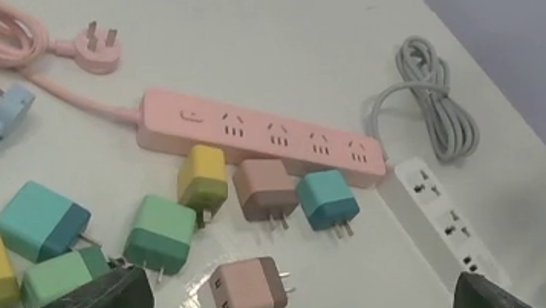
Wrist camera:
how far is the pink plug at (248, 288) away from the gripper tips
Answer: 284 millimetres
